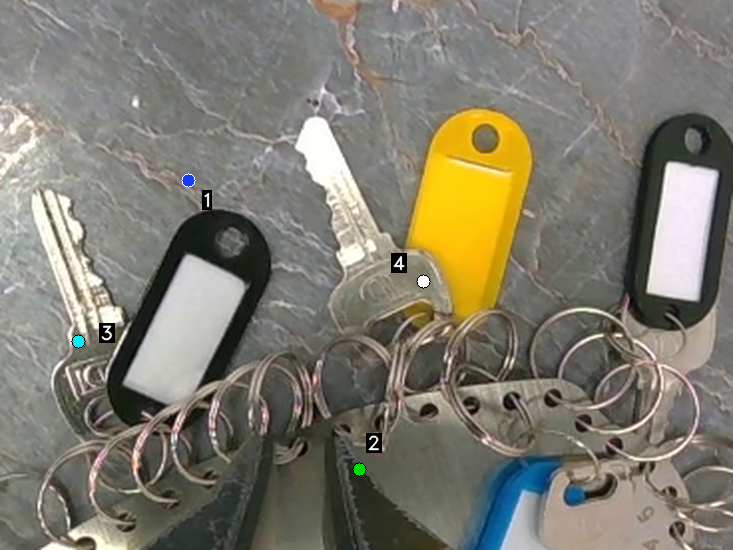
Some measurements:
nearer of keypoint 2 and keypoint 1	Keypoint 2
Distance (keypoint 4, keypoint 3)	2.8 inches
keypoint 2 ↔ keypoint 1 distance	2.8 inches
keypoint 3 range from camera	6.0 inches
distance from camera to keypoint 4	6.6 inches
